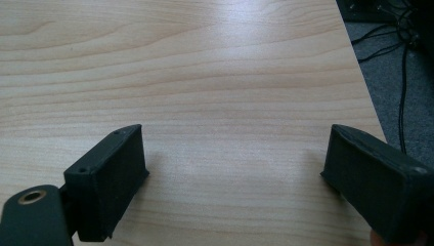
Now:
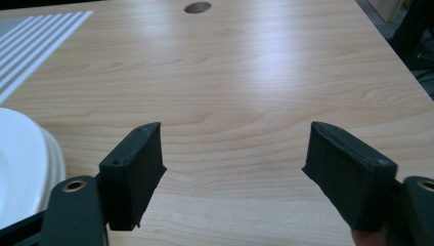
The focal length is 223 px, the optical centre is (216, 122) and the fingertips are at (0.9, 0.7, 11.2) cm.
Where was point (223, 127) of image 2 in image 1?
[60, 41]
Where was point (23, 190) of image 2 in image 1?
out of view
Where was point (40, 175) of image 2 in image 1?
out of view
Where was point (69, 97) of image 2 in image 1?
out of view
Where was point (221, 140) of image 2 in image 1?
[49, 59]
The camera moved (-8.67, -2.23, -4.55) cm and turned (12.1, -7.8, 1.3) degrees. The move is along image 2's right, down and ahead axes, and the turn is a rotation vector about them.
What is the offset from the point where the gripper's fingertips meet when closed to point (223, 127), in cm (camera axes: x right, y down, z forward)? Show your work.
Same point in image 1: (60, 41)
Lens distortion: small
Without the rotation = (60, 41) rotated by (-12.1, 7.8, -1.3) degrees = (106, 98)
Disparity in x = 106 - 223 = -117 px
Pixels from centre = 106 - 216 = -110 px
Depth = (focal length · move right - pixels from centre · move ahead) / disparity = (223 · (-8.67) - (-110) · (-4.55)) / (-117) = (-1933.41 - 500.5) / (-117) = -2433.91 / (-117) = 20.8 cm
Right of the camera = (x - centre x) · depth / focal length = (223 - 216) · 20.8 / 223 = 0.7 cm
Down from the camera = (y - centre y) · depth / focal length = (127 - 122) · 20.8 / 223 = 0.5 cm
From the fingertips = (right, down, depth) - fingertips = (0.7, 0.5, 20.8) - (0.9, 0.7, 11.2) = (-0.2, -0.2, 9.6) cm
Is that point where the fingertips would close? no
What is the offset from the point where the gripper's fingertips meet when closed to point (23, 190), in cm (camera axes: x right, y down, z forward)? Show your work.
Same point in image 1: out of view, so can't triangulate
Depth ≈ 12.8 cm
Right of the camera = (x - centre x) · depth / focal length = (23 - 216) · 12.8 / 223 = -11.1 cm
Down from the camera = (y - centre y) · depth / focal length = (190 - 122) · 12.8 / 223 = 3.9 cm
From the fingertips = (right, down, depth) - fingertips = (-11.1, 3.9, 12.8) - (0.9, 0.7, 11.2) = (-12.0, 3.2, 1.6) cm
Is that point where the fingertips would close? no
